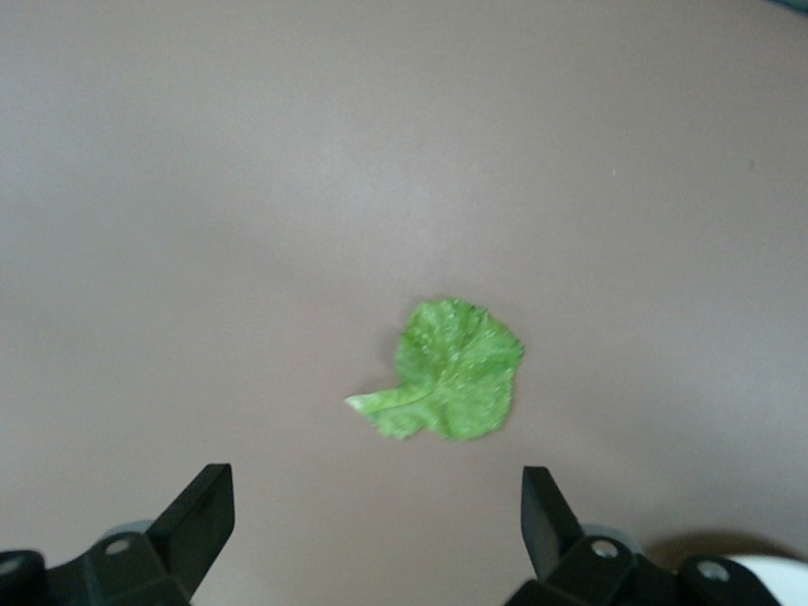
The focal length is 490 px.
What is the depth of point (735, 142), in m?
0.399
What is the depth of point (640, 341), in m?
0.420
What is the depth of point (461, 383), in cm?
44.4
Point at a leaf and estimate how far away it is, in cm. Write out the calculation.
Location: (458, 356)
Edge pixels: (405, 437), (494, 318)
Span in the image = sqrt((494 - 405)**2 + (437 - 318)**2) = 149 px
Real span ~ 14.0 cm
Depth = focal length * real span / span in the image = 490 * 14.0 / 149 = 46.0 cm
